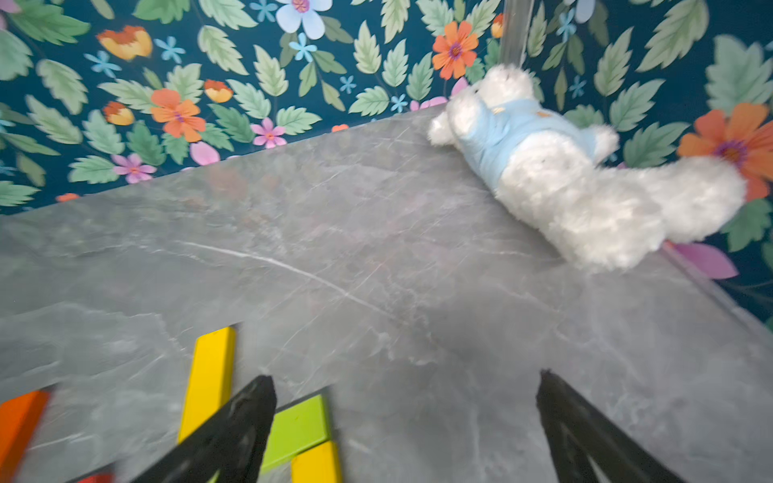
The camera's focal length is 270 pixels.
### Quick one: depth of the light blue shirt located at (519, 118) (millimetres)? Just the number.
253

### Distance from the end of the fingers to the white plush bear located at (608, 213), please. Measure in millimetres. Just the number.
180

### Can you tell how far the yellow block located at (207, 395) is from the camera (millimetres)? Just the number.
228

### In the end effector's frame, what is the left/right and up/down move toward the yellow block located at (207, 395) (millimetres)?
left: 161, then down: 126

